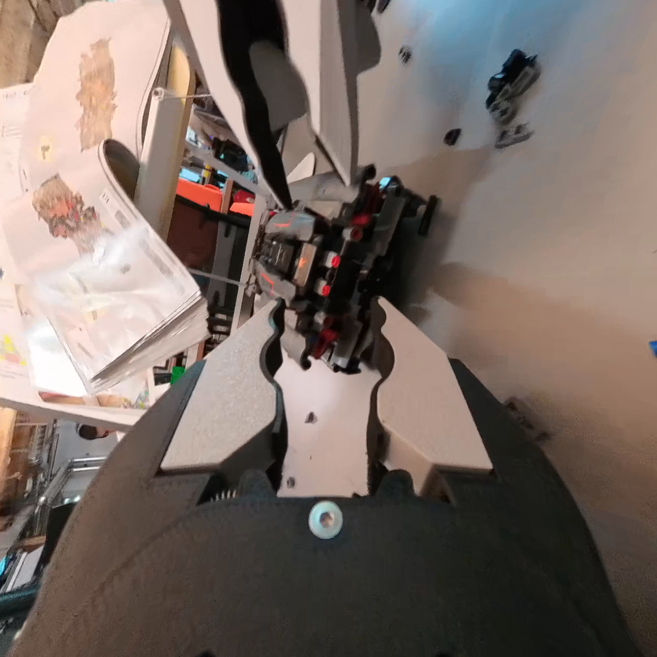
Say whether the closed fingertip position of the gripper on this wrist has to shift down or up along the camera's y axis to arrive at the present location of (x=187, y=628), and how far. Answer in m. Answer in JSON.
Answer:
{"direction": "down", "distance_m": 0.057}

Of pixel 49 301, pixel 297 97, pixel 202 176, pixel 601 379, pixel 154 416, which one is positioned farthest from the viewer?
pixel 202 176

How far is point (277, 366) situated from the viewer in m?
0.110

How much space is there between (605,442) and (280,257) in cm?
17.3

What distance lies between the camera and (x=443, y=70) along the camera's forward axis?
18.4 cm

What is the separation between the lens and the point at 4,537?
14.869ft

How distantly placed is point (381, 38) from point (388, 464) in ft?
1.204

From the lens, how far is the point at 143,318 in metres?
0.279

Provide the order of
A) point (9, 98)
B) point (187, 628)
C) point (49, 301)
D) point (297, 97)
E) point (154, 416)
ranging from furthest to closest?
point (9, 98) > point (49, 301) > point (297, 97) > point (154, 416) > point (187, 628)

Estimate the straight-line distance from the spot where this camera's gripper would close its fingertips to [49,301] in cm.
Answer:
36.1

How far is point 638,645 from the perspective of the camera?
3.11 inches

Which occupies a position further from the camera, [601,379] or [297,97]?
[297,97]

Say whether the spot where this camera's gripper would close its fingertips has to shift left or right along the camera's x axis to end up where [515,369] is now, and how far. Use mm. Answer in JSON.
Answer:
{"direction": "right", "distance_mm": 80}

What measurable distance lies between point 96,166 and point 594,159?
1.118ft

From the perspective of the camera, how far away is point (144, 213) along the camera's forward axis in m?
0.295

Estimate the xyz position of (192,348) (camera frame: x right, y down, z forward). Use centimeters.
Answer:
(-90.0, 13.2, 182.4)

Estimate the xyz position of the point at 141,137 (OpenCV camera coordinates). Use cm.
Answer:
(-19.8, -20.2, 29.2)

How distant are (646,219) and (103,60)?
51.4 cm

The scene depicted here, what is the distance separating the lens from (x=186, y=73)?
30.6 centimetres

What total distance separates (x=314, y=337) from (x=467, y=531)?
122 millimetres

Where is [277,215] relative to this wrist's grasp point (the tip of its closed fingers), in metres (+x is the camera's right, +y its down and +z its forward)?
(-0.040, -0.072, 0.060)

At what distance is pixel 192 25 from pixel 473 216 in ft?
0.533

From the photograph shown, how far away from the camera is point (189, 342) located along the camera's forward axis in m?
0.292

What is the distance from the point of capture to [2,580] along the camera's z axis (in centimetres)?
418.4

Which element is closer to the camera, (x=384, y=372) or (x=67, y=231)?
(x=384, y=372)

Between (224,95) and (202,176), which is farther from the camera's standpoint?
(202,176)

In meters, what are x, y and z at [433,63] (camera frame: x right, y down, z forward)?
(0.073, -0.186, 0.193)
